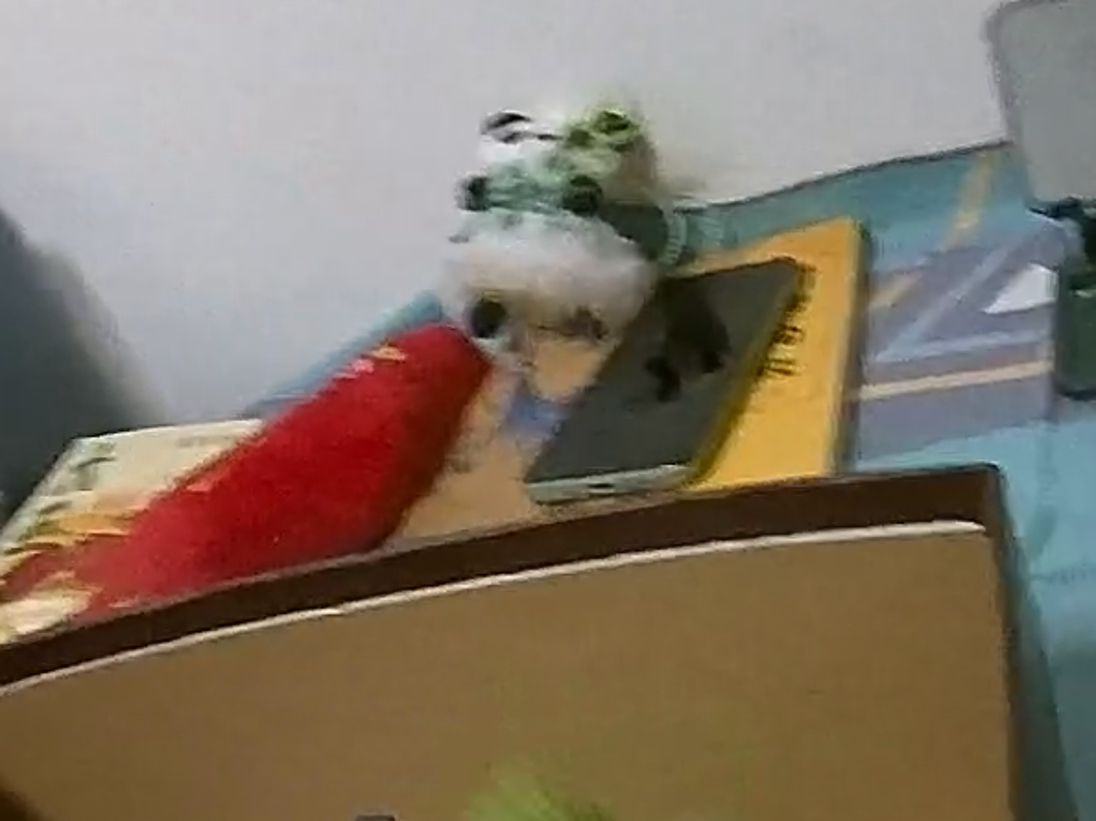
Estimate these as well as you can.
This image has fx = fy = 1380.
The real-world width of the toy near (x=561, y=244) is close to 11cm.
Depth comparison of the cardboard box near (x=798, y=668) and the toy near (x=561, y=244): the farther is the toy.
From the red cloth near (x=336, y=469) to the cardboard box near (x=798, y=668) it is 30cm.
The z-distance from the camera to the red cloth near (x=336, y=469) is 57cm.
